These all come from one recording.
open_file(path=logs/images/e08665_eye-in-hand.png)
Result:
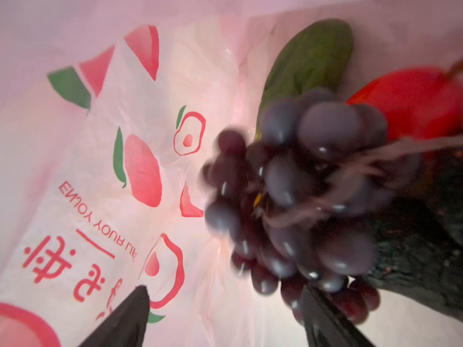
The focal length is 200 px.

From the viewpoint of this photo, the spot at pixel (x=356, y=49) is 0.121 meters away.
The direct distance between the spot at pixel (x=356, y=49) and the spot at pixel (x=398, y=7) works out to 0.023 meters.
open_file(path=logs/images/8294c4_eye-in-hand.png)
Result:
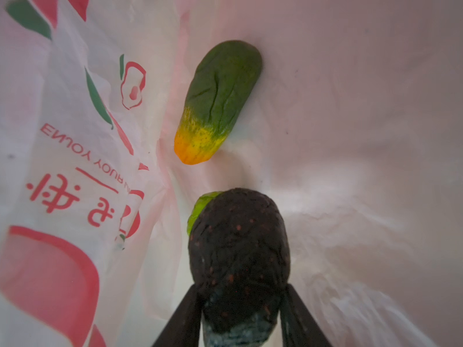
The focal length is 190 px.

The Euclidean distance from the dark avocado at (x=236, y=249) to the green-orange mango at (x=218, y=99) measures 0.118 meters.
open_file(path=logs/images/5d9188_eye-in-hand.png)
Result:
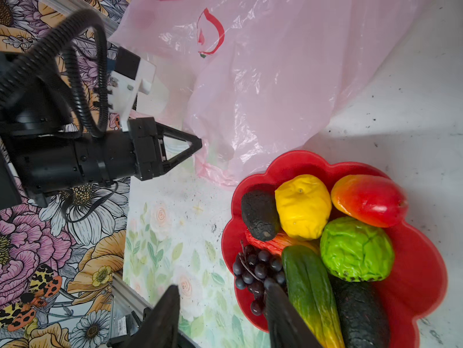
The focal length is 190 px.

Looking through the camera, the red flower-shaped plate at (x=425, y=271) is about 0.193 meters away.
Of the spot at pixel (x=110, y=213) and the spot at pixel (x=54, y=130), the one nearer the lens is the spot at pixel (x=54, y=130).
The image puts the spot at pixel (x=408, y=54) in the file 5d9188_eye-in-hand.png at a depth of 0.250 meters.
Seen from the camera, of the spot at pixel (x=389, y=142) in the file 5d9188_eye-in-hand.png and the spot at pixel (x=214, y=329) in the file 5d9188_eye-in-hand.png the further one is the spot at pixel (x=214, y=329) in the file 5d9188_eye-in-hand.png.
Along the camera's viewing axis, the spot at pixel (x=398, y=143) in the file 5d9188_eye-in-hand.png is 0.248 meters out.
